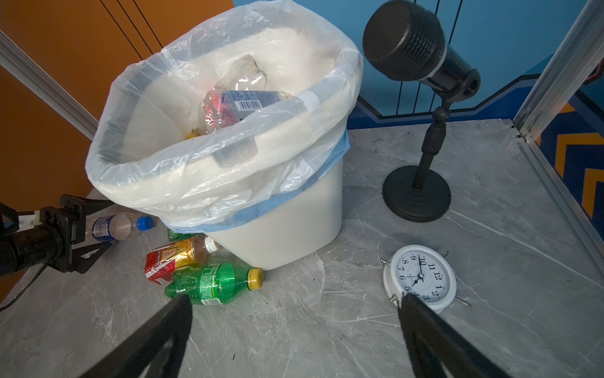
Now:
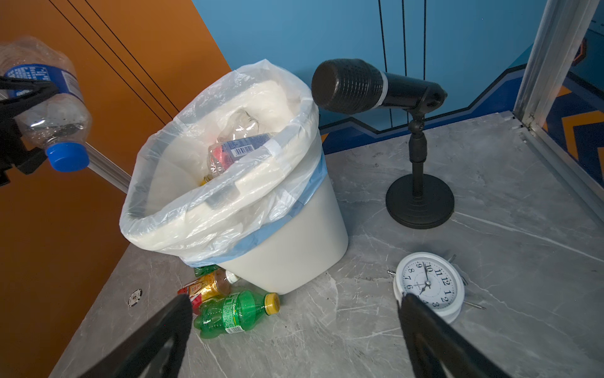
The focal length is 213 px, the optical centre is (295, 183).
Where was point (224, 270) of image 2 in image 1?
[203, 237]
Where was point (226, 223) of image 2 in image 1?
[234, 186]
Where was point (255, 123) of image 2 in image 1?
[262, 76]
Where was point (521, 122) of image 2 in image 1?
[519, 132]
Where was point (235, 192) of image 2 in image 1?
[252, 149]
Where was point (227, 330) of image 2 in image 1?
[203, 301]
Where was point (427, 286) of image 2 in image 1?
[420, 279]
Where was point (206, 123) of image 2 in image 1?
[203, 64]
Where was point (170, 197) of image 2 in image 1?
[152, 146]
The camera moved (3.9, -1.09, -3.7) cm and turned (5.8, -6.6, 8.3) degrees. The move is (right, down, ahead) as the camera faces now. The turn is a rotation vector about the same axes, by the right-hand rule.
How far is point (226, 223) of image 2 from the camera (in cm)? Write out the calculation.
In image 1: (234, 186)
Lens distortion: small
Without the rotation = (234, 186) rotated by (-5.8, 6.6, -8.3) degrees = (262, 214)
Parallax in x = 262 - 226 = 36 px
Pixels from centre = 262 - 295 = -33 px
Depth = (focal length * move right - pixels from centre * move ahead) / parallax = (213 * 3.9 - (-33) * (-3.7)) / 36 = (830.7 - 122.1) / 36 = 708.6 / 36 = 19.7 cm
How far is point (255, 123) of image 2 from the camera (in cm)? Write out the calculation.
In image 1: (262, 76)
Lens distortion: small, but non-square pixels can throw off triangulation
Estimated depth ~ 36.0 cm
